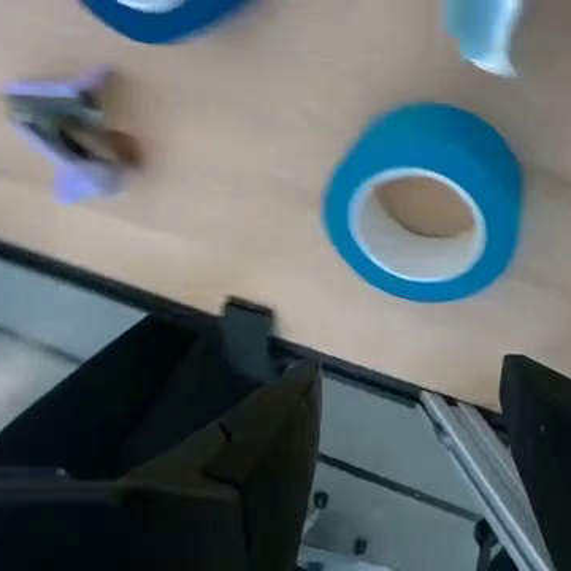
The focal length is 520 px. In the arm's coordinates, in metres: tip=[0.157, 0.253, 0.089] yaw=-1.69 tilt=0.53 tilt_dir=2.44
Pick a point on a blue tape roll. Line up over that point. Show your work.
Blue tape roll: pixel (425, 202)
Where the gripper would land: (465, 200)
Offset right in the image ≈ -0.015 m
Offset up in the image ≈ -0.022 m
Image right, in the arm's axes = (cos(yaw), sin(yaw)) = (cos(-1.69), sin(-1.69)) = (-0.119, -0.993)
Image up, in the arm's axes = (-sin(yaw), cos(yaw)) = (0.993, -0.119)
Move = offset right · image right + offset up · image up = -0.015 · (-0.119, -0.993) + (-0.022) · (0.993, -0.119) = (-0.020, 0.018) m
Target = tip + move = (0.157, 0.253) + (-0.020, 0.018) = (0.137, 0.271) m
Length of the move = √((-0.020)² + 0.018²) = 0.027 m
Lined up before the move (within 0.02 m)? 0.027 ≥ 0.02, so no
